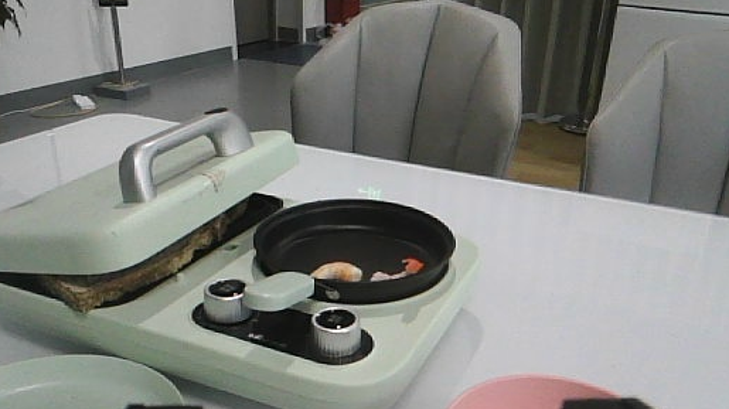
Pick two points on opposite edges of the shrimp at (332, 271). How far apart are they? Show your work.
Real span ≈ 3.9 cm
Endpoints: (313, 271), (361, 271)
Span in pixels = 361 - 313 = 48 px
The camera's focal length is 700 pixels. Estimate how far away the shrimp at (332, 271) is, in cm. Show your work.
Distance = focal length × real span / span in pixels = 700 × 3.9 / 48 = 56.9 cm
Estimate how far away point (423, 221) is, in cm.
61.0
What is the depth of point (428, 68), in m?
1.415
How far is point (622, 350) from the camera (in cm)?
57.5
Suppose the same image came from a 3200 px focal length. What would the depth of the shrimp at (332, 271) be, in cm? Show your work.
Distance = focal length × real span / span in pixels = 3200 × 3.9 / 48 = 260.0 cm
